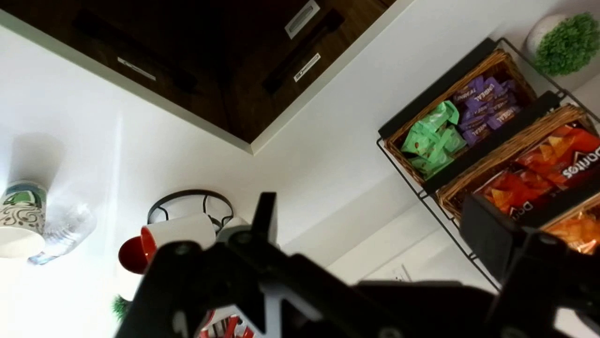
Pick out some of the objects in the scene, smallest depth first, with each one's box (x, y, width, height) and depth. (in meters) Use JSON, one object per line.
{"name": "patterned paper cup", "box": [0, 181, 47, 77], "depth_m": 0.556}
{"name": "black wire mug rack", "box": [376, 38, 224, 253], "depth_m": 0.647}
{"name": "red Doritos bag", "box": [516, 125, 84, 65], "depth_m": 0.652}
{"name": "green potted plant", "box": [527, 13, 73, 63], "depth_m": 0.669}
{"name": "wicker basket", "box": [437, 104, 158, 117], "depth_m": 0.708}
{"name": "red Doritos bag", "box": [475, 170, 81, 51], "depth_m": 0.711}
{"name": "black metal basket stand", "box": [376, 38, 224, 253], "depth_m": 0.724}
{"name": "wicker basket", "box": [384, 49, 153, 136], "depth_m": 0.726}
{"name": "green snack packet", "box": [415, 101, 44, 32], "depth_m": 0.736}
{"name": "purple snack packet", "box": [453, 76, 31, 29], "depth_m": 0.756}
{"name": "purple snack packet", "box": [466, 77, 36, 32], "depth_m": 0.774}
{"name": "purple snack packet", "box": [462, 101, 31, 20], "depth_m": 0.786}
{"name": "green snack packet", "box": [401, 129, 32, 27], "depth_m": 0.787}
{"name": "purple snack packet", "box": [491, 93, 25, 21], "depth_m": 0.797}
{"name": "purple snack packet", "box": [487, 106, 34, 24], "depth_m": 0.804}
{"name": "purple snack packet", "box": [458, 116, 29, 15], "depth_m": 0.807}
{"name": "green snack packet", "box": [440, 126, 27, 28], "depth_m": 0.814}
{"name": "purple snack packet", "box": [462, 123, 29, 23], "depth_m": 0.830}

